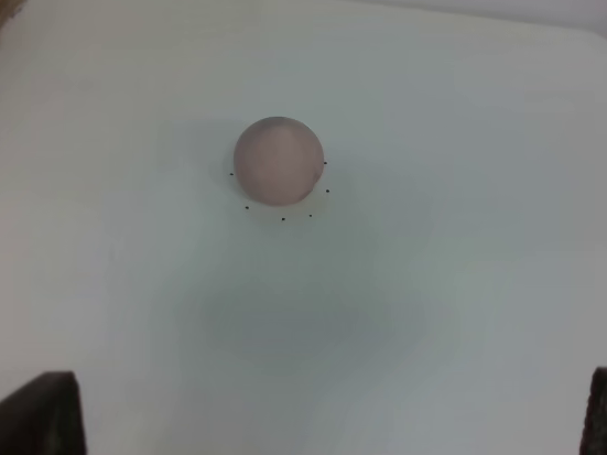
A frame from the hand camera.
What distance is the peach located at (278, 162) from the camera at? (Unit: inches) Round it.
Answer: around 18 in
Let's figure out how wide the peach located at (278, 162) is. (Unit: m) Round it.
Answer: around 0.07 m
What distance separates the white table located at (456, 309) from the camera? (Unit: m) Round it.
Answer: around 0.46 m
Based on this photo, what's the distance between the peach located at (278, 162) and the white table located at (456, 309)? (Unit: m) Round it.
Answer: around 0.16 m
